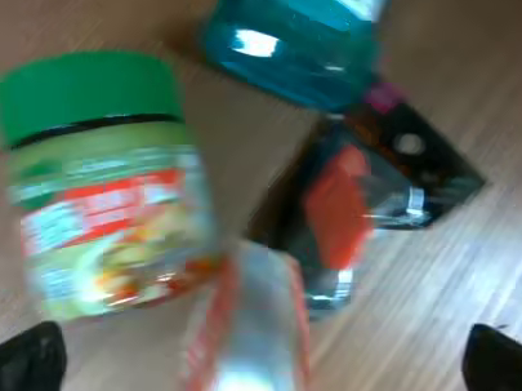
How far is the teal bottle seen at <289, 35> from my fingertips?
Approximately 0.123 m.
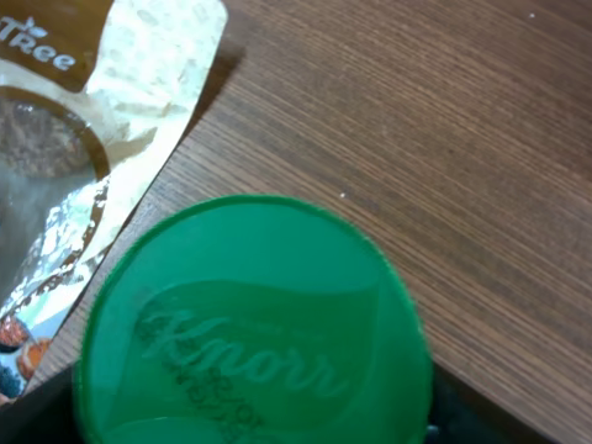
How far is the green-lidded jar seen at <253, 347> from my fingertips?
Approximately 0.025 m.
